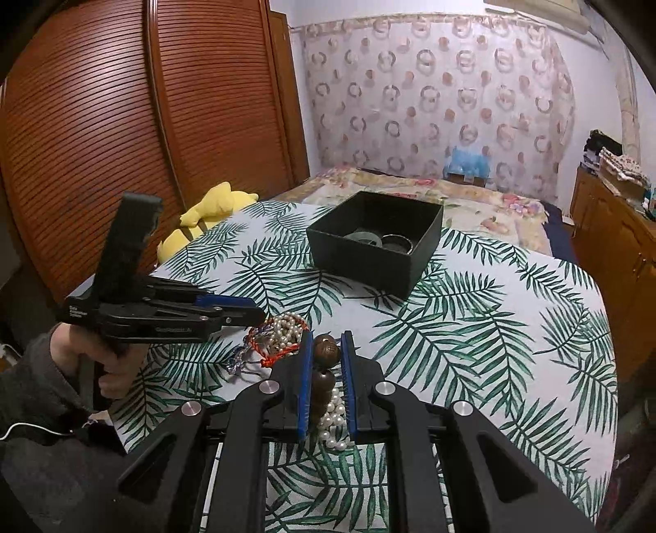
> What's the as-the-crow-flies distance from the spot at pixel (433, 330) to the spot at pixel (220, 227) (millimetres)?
436 millimetres
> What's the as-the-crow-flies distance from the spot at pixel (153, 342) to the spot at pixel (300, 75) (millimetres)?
2598 millimetres
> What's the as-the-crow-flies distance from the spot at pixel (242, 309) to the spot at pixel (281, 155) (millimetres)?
1371 millimetres
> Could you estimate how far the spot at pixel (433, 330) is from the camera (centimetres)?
22.1 centimetres
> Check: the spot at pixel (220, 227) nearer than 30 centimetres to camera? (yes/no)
no
